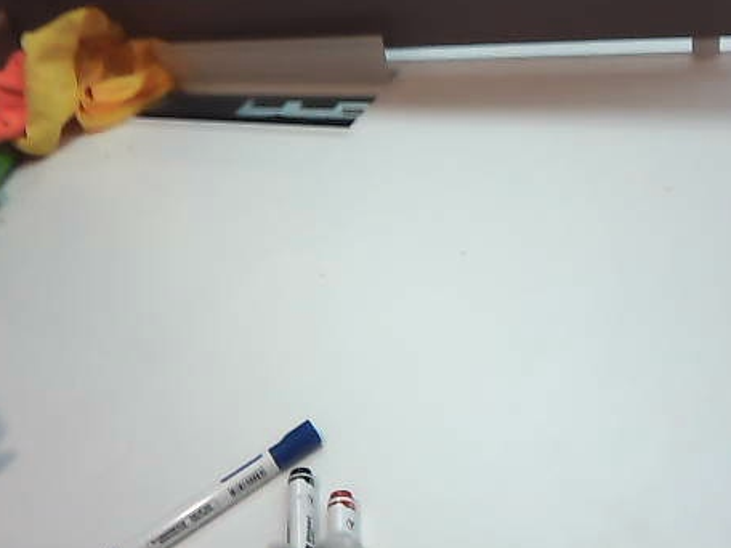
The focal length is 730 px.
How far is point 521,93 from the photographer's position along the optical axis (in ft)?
2.35

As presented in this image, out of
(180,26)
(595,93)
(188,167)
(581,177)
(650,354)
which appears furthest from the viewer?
(180,26)

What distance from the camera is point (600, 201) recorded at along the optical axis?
558mm

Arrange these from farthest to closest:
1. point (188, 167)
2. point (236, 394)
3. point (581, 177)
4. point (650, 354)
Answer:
point (188, 167) > point (581, 177) > point (236, 394) > point (650, 354)

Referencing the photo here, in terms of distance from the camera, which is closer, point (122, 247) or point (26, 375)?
point (26, 375)

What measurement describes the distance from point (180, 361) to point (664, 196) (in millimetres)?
386

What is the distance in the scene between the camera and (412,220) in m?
0.61

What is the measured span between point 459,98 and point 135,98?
1.521ft

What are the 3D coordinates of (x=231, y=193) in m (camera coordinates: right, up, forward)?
(-0.135, 0.082, 0.738)

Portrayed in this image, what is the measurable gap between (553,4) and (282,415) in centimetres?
47.0

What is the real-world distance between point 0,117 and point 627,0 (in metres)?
0.76

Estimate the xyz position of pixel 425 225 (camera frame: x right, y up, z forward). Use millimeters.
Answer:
(50, 41, 602)

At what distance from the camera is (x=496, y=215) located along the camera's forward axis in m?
0.58

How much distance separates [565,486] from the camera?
0.39m

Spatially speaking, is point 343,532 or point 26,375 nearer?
point 343,532

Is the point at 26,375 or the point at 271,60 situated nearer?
the point at 26,375

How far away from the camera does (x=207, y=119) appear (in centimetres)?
89.1

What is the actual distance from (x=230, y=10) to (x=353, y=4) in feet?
0.59

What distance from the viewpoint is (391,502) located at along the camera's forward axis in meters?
0.41

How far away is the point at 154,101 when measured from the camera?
98.6 cm

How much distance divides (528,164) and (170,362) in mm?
337

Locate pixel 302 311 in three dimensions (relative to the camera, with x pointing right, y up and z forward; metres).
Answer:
(-0.049, -0.029, 0.564)

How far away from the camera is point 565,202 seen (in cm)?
57.0
